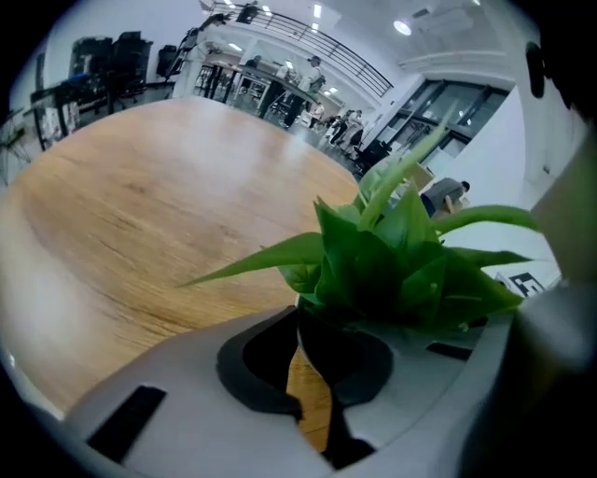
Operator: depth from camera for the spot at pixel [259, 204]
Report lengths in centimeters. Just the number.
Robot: 23.5
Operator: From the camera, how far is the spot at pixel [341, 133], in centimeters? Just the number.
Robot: 444.5
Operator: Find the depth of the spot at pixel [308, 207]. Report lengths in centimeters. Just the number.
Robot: 30.9
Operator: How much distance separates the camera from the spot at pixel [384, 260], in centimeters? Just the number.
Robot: 8.4
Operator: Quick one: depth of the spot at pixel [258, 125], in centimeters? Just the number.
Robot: 51.8
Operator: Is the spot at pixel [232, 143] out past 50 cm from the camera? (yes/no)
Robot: no
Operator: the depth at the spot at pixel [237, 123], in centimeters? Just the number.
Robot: 42.3
